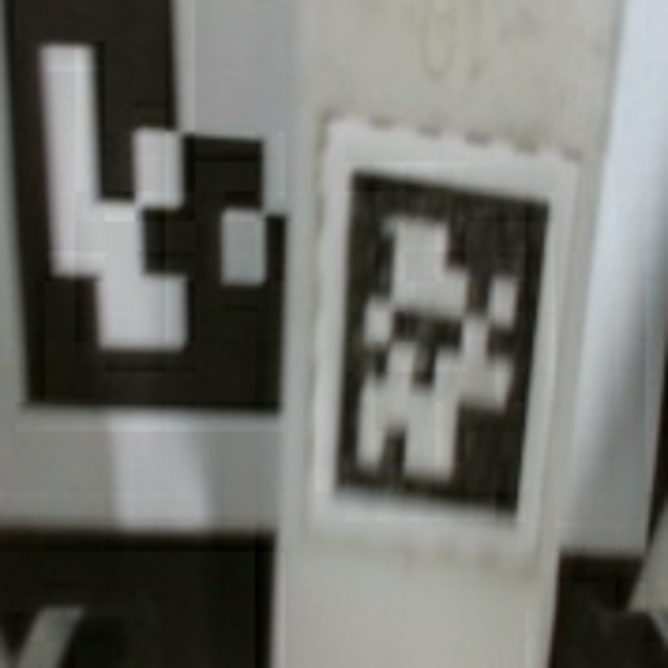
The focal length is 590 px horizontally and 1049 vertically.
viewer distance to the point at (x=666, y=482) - 0.098 m
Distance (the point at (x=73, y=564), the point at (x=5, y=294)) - 0.026 m
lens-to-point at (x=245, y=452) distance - 0.094 m
